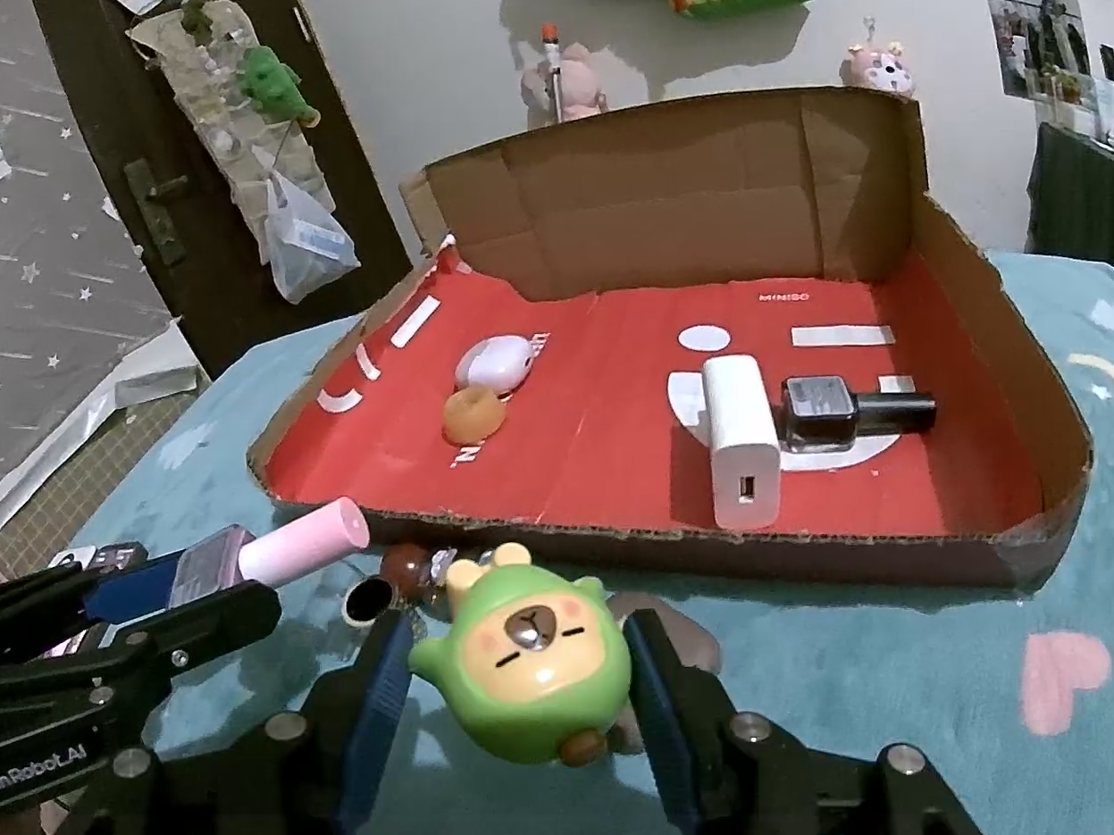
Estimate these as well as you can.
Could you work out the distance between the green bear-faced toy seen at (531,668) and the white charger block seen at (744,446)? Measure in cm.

Just about 12.1 cm.

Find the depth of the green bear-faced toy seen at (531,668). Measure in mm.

Approximately 96 mm.

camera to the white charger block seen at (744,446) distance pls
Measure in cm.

Maybe 17.8 cm.

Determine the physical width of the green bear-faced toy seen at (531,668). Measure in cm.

About 3.7 cm, judging by the image.

